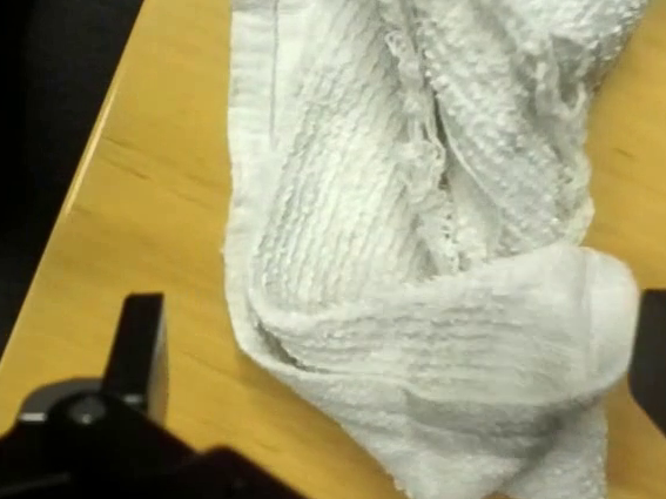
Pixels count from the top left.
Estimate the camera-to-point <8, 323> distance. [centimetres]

100.6 cm

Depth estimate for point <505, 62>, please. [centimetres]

23.1 cm

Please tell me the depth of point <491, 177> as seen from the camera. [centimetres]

24.8 cm

